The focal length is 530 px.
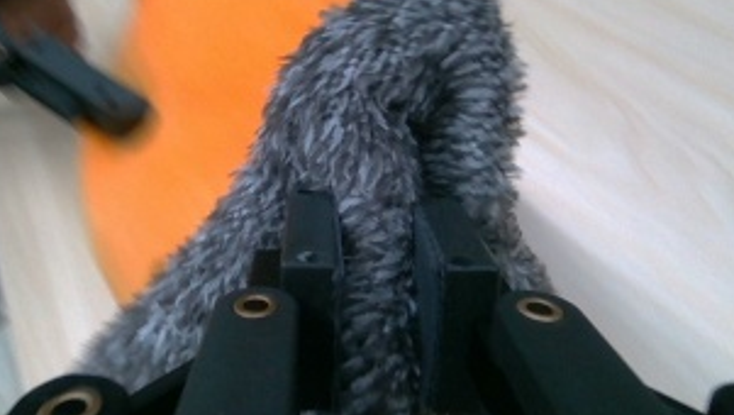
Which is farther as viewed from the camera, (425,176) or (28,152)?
(28,152)

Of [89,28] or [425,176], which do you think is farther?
[89,28]

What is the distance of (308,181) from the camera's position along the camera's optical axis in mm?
90

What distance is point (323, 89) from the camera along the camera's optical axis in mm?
93

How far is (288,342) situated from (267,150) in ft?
0.14

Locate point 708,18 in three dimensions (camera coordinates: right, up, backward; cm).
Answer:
(14.6, 8.2, -23.8)

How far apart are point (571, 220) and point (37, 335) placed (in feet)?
0.70

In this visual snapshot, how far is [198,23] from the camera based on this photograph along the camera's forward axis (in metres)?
0.16

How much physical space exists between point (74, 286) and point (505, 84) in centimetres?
19.7

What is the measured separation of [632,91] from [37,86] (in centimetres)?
21.8

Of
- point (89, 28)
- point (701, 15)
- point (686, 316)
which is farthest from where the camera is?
point (89, 28)

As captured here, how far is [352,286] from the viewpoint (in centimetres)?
8.4

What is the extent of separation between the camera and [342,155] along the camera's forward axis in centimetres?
8.9

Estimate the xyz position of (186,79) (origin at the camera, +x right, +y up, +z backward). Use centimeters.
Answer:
(-5.4, 3.9, -15.3)

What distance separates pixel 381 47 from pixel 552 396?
0.203ft

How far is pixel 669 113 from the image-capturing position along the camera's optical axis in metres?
0.21

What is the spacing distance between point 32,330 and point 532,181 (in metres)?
0.21

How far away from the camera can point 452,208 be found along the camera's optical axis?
0.09m

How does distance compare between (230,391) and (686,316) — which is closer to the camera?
(230,391)

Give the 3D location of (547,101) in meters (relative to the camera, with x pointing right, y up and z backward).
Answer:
(0.075, 0.045, -0.229)

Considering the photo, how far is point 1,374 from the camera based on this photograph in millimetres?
306

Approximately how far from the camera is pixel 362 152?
0.295 ft

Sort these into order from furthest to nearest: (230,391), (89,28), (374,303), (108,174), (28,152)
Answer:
(89,28)
(28,152)
(108,174)
(374,303)
(230,391)
